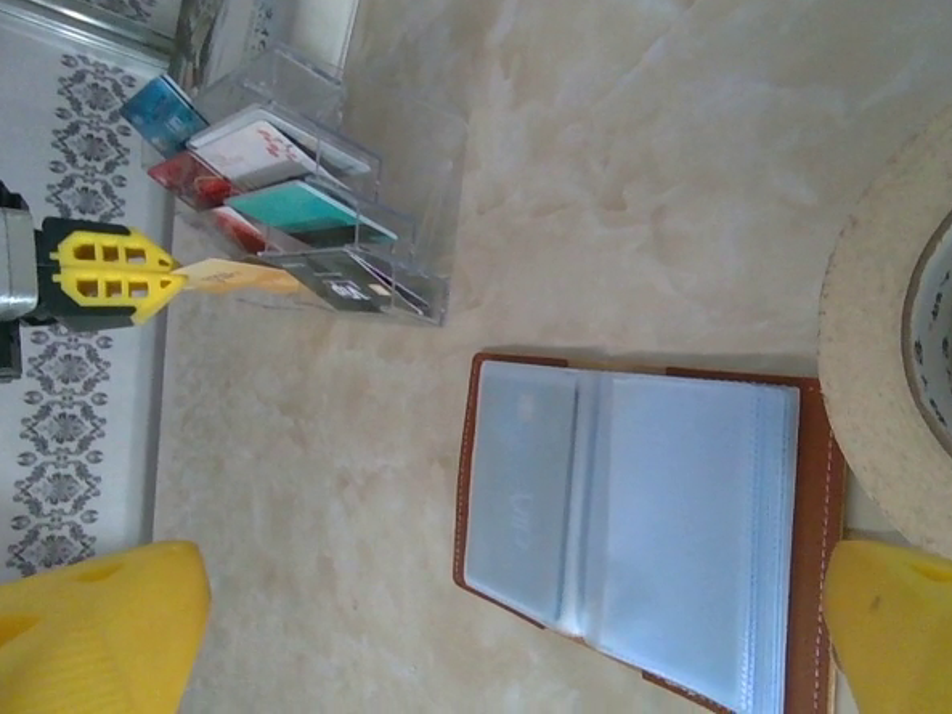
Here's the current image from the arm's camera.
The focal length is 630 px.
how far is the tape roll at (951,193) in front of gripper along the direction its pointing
approx. 0.062 m

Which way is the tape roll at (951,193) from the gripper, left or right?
right

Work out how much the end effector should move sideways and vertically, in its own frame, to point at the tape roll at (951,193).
right by 0.091 m, up by 0.042 m

